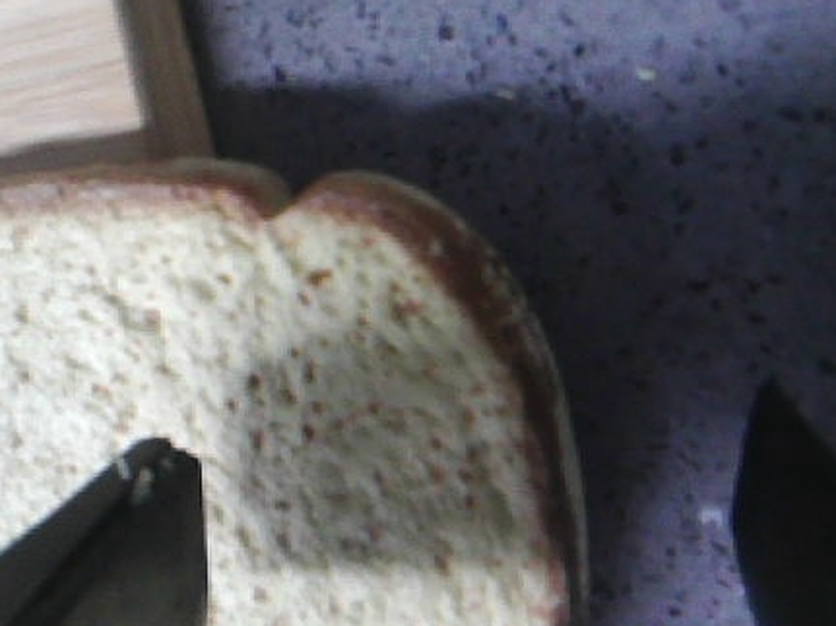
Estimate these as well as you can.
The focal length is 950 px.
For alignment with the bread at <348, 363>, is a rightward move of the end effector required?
no

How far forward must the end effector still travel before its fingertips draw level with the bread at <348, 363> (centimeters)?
1.5 cm

